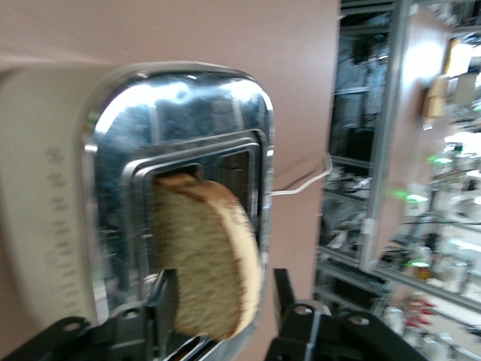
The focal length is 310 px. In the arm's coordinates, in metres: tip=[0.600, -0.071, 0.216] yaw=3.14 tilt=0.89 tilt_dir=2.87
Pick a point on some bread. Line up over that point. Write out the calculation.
Bread: pixel (203, 265)
Going straight down, the gripper lands at: (212, 275)
Gap right in the picture ≈ 0.000 m
Gap up in the picture ≈ 0.004 m
Picture right, in the arm's axes = (cos(yaw), sin(yaw)) = (cos(3.14), sin(3.14)) = (-1.000, 0.002)
Picture up, in the arm's axes = (-sin(yaw), cos(yaw)) = (-0.002, -1.000)
Move = gap right × picture right + gap up × picture up = 0.000 × (-1.000, 0.002) + 0.004 × (-0.002, -1.000) = (0.000, -0.004) m
New position = tip + move = (0.600, -0.071) + (0.000, -0.004) = (0.600, -0.075) m
Distance to move = √(0.000² + (-0.004)²) = 0.004 m
Lined up already (within 0.02 m)? 0.004 < 0.02, so yes
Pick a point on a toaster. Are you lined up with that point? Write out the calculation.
Toaster: pixel (180, 130)
Going straight down, the gripper lands at: (212, 275)
Gap right in the picture ≈ 0.007 m, ignoring height (the point only appears left of the landing spot because of the viewpoint)
Gap up in the picture ≈ 0.078 m
Picture right, in the arm's axes = (cos(yaw), sin(yaw)) = (cos(3.14), sin(3.14)) = (-1.000, 0.002)
Picture up, in the arm's axes = (-sin(yaw), cos(yaw)) = (-0.002, -1.000)
Move = gap right × picture right + gap up × picture up = 0.007 × (-1.000, 0.002) + 0.078 × (-0.002, -1.000) = (-0.007, -0.078) m
New position = tip + move = (0.600, -0.071) + (-0.007, -0.078) = (0.593, -0.149) m
Distance to move = √((-0.007)² + (-0.078)²) = 0.078 m
Lined up (within 0.02 m)? 0.078 ≥ 0.02, so no
